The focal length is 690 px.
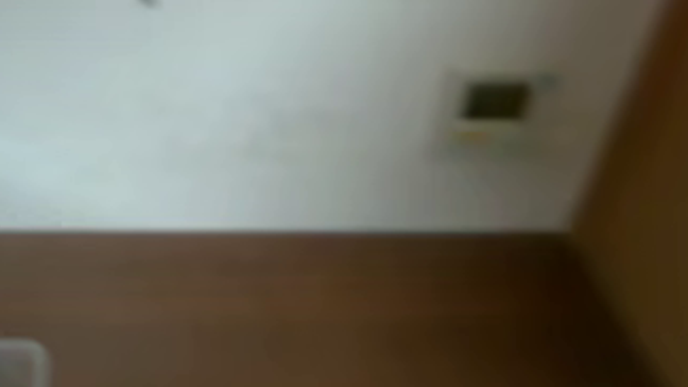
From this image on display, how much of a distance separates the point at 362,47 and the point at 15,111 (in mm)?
412

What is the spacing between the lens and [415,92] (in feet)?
2.806

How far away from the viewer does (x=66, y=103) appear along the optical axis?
2.507ft

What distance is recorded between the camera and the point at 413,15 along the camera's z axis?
0.792 metres

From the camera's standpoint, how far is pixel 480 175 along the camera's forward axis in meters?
0.959

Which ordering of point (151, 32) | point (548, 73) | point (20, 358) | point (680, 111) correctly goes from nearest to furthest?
point (20, 358)
point (151, 32)
point (680, 111)
point (548, 73)

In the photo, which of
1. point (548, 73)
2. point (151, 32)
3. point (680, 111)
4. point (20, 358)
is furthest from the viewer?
point (548, 73)

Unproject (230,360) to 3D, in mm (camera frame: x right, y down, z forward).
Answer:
(-129, 186, 766)

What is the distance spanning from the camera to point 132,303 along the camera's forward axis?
0.802 m

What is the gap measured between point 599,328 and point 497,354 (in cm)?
14.5

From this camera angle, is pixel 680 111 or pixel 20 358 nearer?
pixel 20 358

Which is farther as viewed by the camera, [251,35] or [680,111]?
[680,111]

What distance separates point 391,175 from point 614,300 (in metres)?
0.318

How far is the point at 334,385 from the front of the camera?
2.510ft

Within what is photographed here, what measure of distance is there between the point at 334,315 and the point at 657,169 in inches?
16.12

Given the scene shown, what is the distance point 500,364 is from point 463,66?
0.346m

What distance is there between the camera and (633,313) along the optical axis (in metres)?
0.911

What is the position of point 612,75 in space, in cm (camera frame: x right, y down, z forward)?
(32.0, -14.5, 90.0)

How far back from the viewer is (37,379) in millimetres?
596

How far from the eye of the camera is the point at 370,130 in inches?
34.57

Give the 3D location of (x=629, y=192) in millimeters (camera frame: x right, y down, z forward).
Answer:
(344, -3, 919)

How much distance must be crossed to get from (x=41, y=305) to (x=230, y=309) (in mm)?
225

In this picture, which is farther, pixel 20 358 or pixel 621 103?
pixel 621 103
